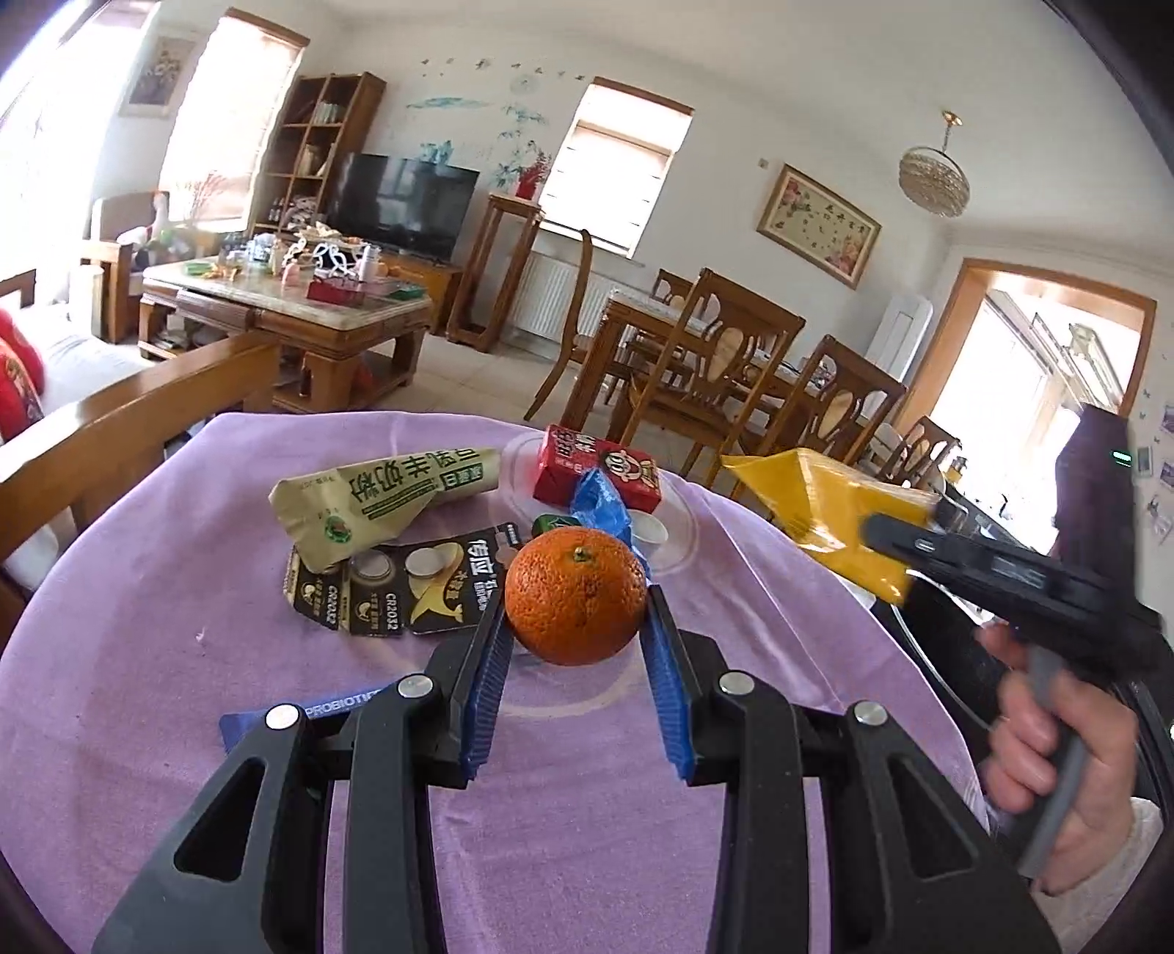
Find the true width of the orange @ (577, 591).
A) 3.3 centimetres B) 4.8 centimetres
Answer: A) 3.3 centimetres
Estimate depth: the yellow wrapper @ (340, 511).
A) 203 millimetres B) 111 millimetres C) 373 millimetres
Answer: A) 203 millimetres
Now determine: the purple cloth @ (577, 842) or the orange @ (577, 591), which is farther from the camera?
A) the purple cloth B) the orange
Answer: A) the purple cloth
